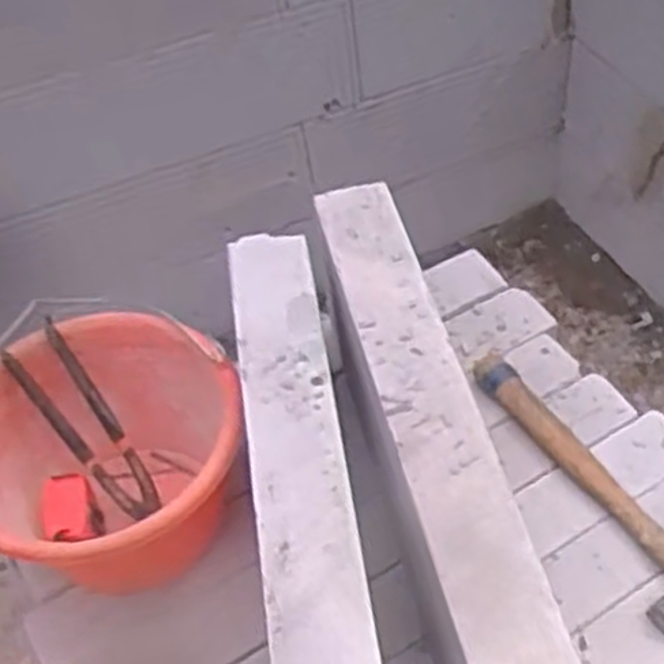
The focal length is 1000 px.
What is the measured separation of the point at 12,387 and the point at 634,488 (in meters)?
0.579

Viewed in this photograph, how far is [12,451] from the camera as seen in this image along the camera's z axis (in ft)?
3.050

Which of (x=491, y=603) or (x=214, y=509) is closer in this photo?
(x=491, y=603)

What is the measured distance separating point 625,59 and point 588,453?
2.799 ft

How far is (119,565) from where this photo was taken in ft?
3.149

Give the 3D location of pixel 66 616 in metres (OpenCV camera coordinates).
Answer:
(-0.231, 0.254, 0.931)

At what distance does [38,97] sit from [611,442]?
3.014ft

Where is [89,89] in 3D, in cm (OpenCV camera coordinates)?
(-32.5, -33.4, 146.5)

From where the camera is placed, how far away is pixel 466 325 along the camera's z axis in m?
1.085

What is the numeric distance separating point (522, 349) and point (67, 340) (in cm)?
44.9

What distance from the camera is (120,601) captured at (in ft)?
3.076

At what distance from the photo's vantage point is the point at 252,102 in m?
1.536

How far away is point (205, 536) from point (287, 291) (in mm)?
255

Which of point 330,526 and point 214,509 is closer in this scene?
point 330,526

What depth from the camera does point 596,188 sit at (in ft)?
5.822

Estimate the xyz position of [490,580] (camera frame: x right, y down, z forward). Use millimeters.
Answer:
(112, 176, 692)

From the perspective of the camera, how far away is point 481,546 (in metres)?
0.707

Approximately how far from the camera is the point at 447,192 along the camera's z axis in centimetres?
182.8

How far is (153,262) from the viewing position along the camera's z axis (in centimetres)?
162.2

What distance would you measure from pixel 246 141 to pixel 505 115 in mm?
471
